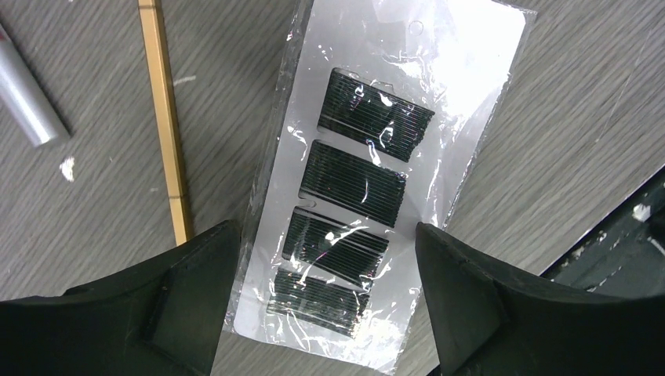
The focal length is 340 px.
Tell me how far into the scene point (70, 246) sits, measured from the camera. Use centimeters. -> Close to 15.3 cm.
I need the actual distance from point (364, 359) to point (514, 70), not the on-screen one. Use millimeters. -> 146 mm
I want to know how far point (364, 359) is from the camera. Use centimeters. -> Somewhere near 16.3 cm.
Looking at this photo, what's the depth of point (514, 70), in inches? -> Estimated at 5.4 in.
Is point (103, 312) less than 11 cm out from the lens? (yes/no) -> yes
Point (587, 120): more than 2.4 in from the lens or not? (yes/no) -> yes
